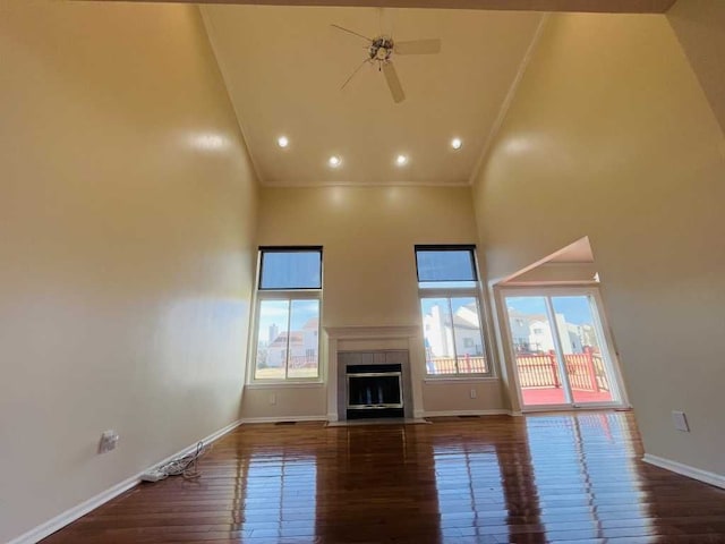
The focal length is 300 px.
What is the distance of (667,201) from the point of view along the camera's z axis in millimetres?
2047

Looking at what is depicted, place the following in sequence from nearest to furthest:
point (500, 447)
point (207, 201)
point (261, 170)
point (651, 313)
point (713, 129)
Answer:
1. point (713, 129)
2. point (651, 313)
3. point (500, 447)
4. point (207, 201)
5. point (261, 170)

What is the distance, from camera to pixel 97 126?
1.76 m

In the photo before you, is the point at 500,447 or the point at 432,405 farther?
the point at 432,405

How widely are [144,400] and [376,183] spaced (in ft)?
15.3

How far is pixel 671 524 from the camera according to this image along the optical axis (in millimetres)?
1409

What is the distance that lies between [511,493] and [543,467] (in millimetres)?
615

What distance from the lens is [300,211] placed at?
17.8ft

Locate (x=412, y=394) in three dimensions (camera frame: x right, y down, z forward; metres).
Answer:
(0.76, 1.86, 4.60)

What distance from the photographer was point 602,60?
2566mm

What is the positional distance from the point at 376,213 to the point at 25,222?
458 centimetres

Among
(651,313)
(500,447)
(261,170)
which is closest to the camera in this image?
(651,313)

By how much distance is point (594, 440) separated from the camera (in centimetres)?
289

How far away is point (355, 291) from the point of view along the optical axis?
198 inches

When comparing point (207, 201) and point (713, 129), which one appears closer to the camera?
point (713, 129)

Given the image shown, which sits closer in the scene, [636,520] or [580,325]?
[636,520]

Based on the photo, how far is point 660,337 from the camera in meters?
2.16

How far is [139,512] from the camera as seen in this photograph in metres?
1.66

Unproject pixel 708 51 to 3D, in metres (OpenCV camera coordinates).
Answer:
(1.26, -0.80, 1.11)

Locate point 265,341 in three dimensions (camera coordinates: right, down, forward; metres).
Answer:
(-1.55, 1.12, 4.88)

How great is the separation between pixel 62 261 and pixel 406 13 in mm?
3722

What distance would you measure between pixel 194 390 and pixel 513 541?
280 centimetres

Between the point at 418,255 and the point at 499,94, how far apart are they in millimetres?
2624
